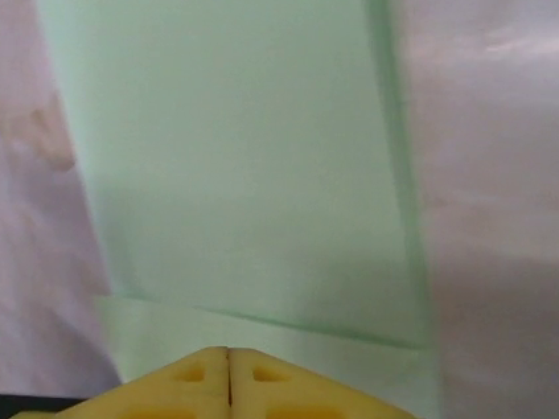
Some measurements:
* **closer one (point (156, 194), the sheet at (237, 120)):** The sheet at (237, 120).
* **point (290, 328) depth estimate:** 111 mm.
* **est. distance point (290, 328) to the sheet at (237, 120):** 45 mm.
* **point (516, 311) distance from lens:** 79 mm.
